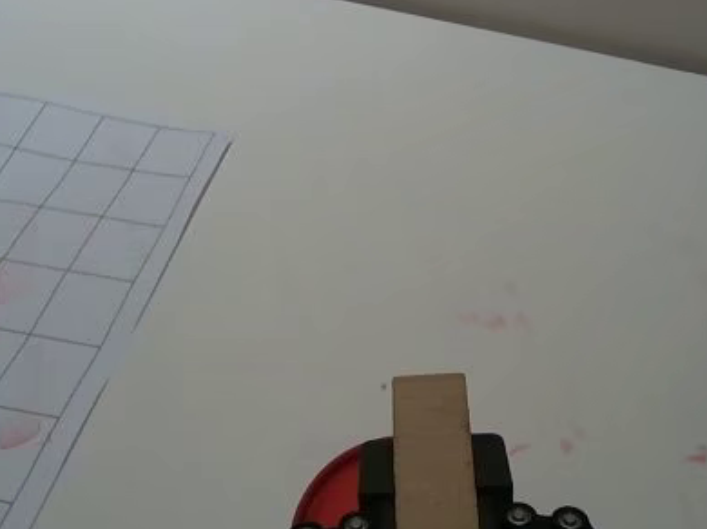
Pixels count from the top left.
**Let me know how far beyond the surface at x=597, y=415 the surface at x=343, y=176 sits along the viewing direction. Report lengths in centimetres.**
6.5 cm more distance.

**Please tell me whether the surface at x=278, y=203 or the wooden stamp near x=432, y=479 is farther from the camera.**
The surface at x=278, y=203 sits farther back.

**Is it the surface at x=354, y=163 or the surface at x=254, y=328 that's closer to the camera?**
The surface at x=254, y=328 is the nearer one.

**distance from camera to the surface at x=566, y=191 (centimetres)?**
I'd say 29.6 cm.

